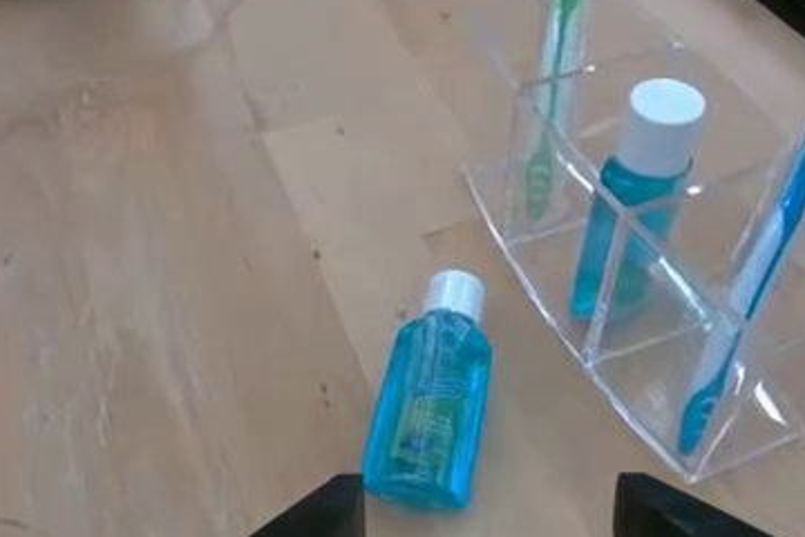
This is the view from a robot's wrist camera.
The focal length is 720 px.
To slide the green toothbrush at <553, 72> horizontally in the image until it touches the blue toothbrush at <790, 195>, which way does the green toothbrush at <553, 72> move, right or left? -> right
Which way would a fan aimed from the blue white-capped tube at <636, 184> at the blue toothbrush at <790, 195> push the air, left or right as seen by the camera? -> right
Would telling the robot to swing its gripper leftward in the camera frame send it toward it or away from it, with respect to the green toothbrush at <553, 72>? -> away from it
